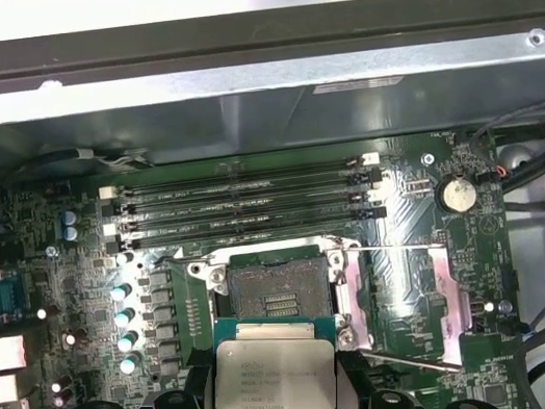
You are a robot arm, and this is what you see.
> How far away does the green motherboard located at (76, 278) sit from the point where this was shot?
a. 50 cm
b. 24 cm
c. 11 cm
b
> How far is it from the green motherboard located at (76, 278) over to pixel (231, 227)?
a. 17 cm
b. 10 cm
b
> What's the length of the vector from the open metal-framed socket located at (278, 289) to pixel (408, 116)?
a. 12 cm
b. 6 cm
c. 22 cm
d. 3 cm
a
